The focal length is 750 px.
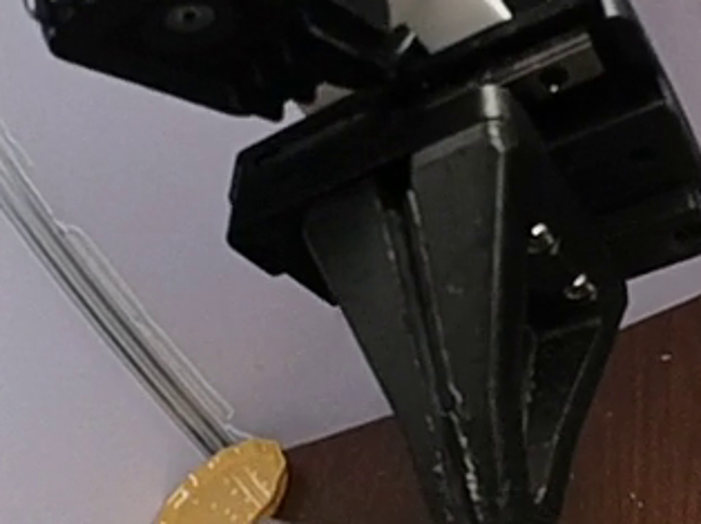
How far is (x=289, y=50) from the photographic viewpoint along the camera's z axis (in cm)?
11.0

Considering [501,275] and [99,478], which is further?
[99,478]

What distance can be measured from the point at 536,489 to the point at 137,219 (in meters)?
0.75

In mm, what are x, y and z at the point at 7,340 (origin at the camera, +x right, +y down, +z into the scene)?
(-382, 91, 779)

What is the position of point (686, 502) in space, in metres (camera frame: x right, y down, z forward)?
(0.225, 0.168, 0.459)

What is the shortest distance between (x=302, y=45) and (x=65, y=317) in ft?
2.73

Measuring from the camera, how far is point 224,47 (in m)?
0.11

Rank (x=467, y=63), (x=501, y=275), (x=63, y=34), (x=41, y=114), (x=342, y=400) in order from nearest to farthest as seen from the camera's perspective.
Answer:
(x=63, y=34), (x=501, y=275), (x=467, y=63), (x=41, y=114), (x=342, y=400)

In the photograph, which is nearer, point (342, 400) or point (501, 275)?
point (501, 275)

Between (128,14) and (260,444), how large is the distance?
80.9cm

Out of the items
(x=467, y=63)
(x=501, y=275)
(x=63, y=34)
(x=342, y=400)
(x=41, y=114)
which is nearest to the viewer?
(x=63, y=34)

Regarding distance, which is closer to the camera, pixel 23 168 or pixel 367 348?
pixel 367 348

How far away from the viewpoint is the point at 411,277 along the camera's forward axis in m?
0.14

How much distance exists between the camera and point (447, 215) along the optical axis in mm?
131

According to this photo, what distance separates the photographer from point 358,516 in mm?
676

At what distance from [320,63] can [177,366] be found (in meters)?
0.85

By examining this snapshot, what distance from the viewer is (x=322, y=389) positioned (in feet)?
2.89

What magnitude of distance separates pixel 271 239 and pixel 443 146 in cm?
4.9

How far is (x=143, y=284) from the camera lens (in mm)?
872

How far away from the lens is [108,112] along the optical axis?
762 millimetres

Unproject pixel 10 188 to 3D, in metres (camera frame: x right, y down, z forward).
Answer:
(-0.406, -0.082, 0.830)

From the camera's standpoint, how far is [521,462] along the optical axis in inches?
4.86
